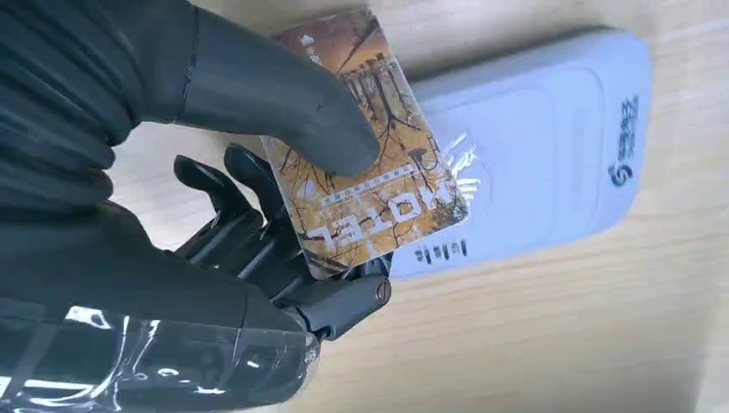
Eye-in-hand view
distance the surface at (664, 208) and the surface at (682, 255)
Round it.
4 centimeters
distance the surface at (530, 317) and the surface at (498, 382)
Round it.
7 centimeters
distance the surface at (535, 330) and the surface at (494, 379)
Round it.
5 centimeters
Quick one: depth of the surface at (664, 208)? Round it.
18 centimeters
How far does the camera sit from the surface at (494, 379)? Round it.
26 centimeters
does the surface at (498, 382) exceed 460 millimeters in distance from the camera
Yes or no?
No
